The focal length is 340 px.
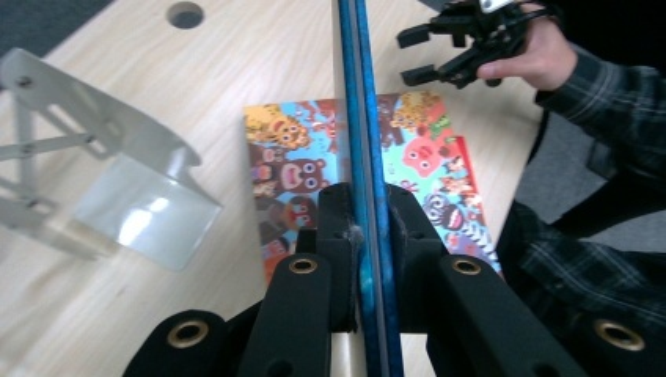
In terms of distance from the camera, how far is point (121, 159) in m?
0.390

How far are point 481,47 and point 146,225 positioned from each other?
41.4 cm

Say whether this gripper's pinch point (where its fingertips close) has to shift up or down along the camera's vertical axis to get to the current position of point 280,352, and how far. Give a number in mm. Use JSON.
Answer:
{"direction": "down", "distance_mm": 17}

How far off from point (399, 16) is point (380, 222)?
1.765 feet

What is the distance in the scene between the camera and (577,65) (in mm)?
373

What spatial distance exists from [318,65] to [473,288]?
46.0 centimetres

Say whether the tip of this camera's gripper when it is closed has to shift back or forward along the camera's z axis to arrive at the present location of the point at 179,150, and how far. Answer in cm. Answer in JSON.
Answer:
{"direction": "forward", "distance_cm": 16.2}

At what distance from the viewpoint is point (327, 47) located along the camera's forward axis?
49.3 centimetres

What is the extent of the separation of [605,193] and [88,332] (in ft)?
2.322

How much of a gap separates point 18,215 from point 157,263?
12.7 centimetres

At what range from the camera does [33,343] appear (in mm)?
322

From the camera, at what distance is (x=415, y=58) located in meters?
0.512

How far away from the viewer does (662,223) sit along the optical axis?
129.1cm

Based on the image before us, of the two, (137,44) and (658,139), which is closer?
(658,139)

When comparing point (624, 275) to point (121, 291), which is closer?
point (121, 291)

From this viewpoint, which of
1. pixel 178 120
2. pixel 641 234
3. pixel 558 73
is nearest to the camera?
pixel 558 73

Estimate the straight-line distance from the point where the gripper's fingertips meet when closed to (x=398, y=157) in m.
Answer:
0.310

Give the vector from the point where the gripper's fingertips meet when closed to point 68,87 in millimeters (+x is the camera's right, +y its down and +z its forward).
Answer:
(-212, -85, 145)

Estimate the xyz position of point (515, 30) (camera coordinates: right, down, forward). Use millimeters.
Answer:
(187, -162, 345)

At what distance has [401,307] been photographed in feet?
0.261

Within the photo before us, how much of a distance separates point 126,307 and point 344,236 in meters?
0.355

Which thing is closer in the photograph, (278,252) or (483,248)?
(278,252)

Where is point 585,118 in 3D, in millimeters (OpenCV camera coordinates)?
(298, -83, 400)

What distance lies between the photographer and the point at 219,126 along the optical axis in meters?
0.425

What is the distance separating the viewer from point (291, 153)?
1.299 ft

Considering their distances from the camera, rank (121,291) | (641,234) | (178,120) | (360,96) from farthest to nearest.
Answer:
(641,234) > (178,120) > (121,291) > (360,96)

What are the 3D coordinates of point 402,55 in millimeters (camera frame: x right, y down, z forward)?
(104, -199, 509)
